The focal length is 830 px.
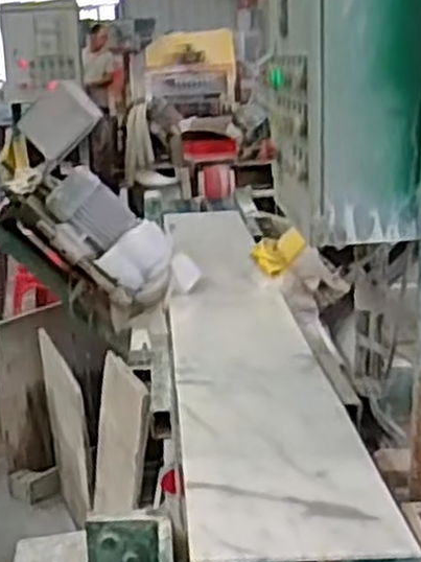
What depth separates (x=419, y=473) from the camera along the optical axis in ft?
4.37

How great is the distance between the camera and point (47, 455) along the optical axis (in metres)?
2.63

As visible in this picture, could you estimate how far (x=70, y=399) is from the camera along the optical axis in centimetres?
215.2

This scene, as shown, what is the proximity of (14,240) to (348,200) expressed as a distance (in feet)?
4.47

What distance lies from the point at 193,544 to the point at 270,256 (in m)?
1.31

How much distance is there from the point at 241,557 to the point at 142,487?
76.7 cm

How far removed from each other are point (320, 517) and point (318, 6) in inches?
27.52

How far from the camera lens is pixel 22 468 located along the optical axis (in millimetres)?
2614

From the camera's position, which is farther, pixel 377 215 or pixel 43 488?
pixel 43 488

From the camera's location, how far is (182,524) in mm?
1211

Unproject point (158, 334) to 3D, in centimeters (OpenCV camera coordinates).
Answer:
(-12.7, 13.1, 201.0)

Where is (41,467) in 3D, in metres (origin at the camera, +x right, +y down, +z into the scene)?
(-0.550, 0.607, 2.628)

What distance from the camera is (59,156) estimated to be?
2.19 m

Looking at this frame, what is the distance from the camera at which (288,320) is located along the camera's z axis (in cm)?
213.4

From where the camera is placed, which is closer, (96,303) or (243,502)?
(243,502)

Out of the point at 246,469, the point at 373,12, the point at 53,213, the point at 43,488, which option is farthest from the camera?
the point at 43,488

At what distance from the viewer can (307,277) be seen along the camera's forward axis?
7.429ft

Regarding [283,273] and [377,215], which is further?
[283,273]

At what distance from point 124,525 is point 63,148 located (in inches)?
47.47

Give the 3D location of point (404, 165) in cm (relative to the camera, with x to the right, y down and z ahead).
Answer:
(26.8, -15.8, 120.5)

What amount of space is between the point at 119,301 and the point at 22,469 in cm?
73.6

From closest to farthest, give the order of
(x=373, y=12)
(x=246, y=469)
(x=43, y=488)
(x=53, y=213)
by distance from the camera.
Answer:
(x=373, y=12)
(x=246, y=469)
(x=53, y=213)
(x=43, y=488)

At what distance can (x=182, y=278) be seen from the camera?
2.28 m
